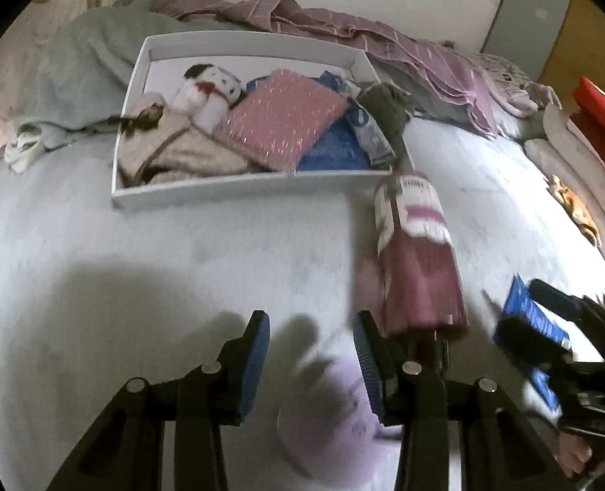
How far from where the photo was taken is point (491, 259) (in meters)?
0.220

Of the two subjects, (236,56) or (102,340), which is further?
(236,56)

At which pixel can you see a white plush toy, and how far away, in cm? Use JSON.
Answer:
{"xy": [209, 88], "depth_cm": 18.1}

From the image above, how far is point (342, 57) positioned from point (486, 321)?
339 millimetres

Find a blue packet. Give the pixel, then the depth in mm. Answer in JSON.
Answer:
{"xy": [339, 151], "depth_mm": 222}

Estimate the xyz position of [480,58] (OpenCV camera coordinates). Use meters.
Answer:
(0.751, -0.810, 0.709)

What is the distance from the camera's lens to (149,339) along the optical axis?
12.5cm

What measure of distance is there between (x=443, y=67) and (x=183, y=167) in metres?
0.496

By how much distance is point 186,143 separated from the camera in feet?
0.537

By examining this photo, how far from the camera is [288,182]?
0.200 meters

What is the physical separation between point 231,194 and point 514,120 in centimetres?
87.3

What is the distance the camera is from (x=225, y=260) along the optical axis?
16.6 centimetres

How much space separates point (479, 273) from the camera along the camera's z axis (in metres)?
0.204

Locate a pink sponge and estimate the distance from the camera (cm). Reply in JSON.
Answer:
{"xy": [280, 114], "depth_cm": 19.7}

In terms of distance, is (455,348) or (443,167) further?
(443,167)

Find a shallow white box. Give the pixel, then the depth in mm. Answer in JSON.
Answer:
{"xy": [201, 194], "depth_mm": 184}

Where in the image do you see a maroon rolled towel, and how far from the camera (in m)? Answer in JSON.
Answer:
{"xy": [420, 270], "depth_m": 0.137}

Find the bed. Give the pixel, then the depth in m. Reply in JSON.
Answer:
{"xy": [166, 263], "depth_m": 0.156}

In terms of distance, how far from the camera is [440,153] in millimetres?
340

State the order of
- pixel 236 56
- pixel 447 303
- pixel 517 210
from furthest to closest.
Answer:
pixel 517 210 → pixel 236 56 → pixel 447 303

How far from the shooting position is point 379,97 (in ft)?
0.677

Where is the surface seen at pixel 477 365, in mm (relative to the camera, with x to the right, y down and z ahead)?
(130, 90, 149)

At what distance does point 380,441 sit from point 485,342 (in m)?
0.125
